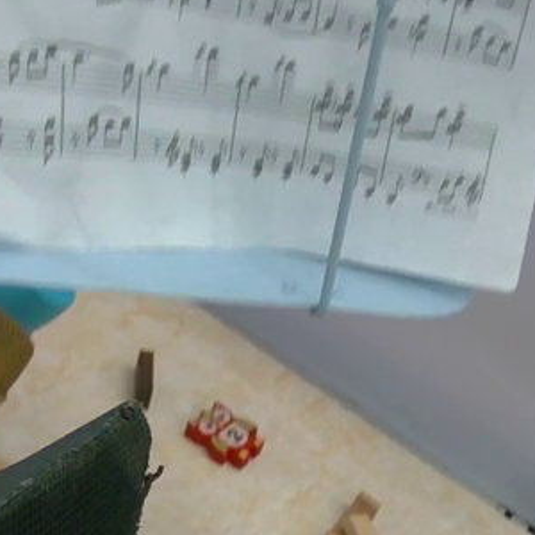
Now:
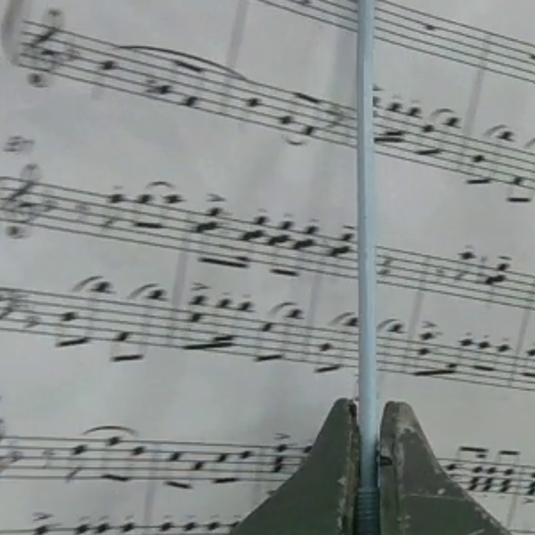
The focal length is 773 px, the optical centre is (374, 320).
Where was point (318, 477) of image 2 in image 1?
on the gripper
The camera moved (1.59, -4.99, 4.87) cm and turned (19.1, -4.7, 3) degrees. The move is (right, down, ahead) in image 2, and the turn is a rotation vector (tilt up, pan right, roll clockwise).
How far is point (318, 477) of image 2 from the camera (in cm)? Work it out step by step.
Match in image 1: it moves with the camera, so can't triangulate
Depth by eye ≈ 10.7 cm
